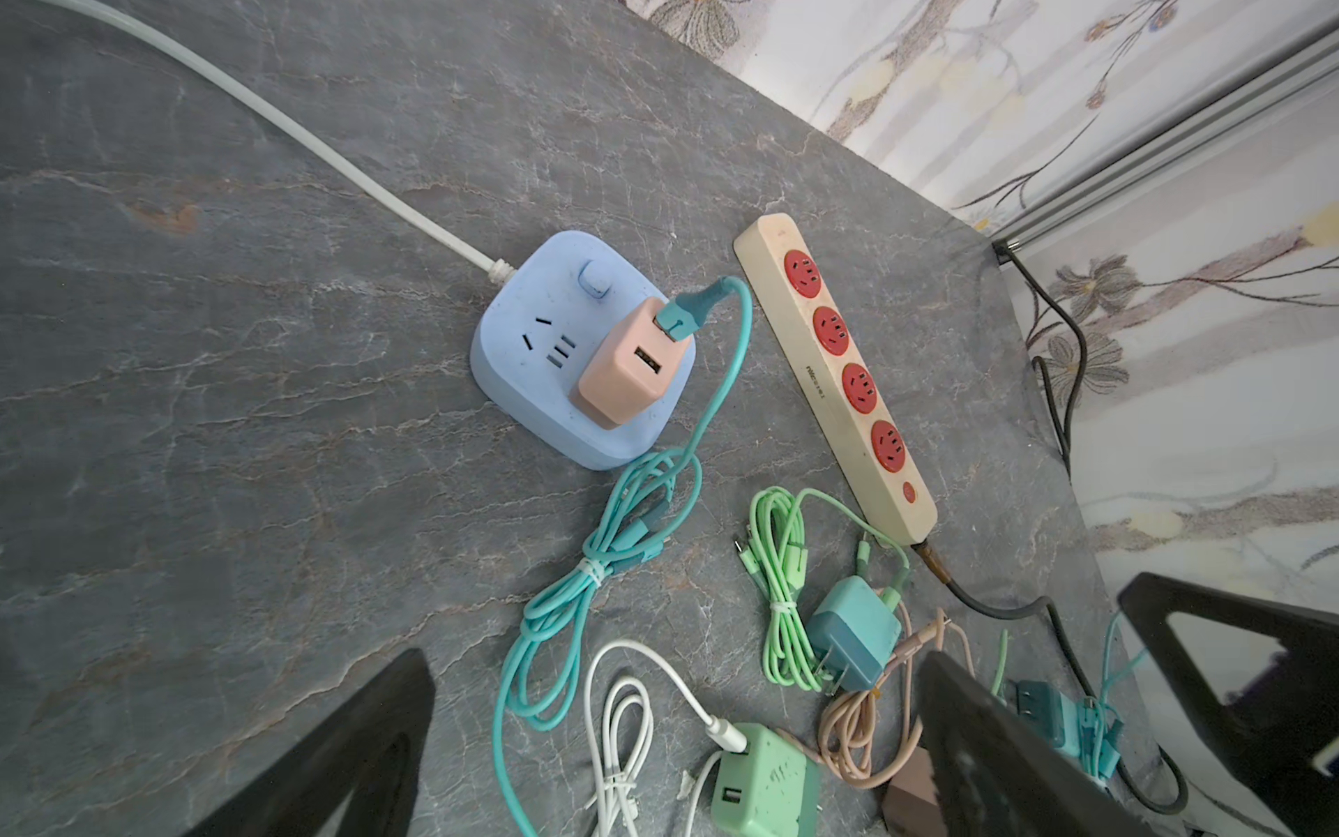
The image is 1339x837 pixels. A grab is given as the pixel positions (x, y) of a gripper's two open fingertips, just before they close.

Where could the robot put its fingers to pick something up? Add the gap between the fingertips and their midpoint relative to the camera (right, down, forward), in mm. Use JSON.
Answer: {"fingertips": [[822, 471], [838, 553]], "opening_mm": 52, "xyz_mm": [102, 62, 320]}

